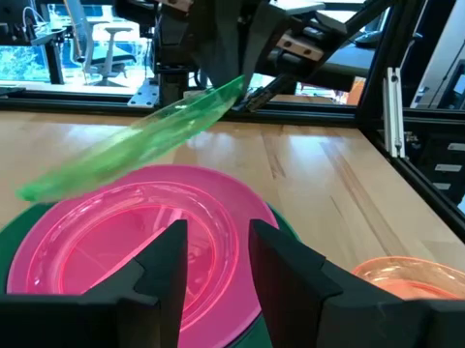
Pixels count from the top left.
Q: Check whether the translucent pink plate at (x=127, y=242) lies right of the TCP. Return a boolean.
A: False
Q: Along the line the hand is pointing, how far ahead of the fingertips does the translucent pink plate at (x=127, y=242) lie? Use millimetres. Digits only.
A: 132
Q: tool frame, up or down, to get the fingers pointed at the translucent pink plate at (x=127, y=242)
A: down
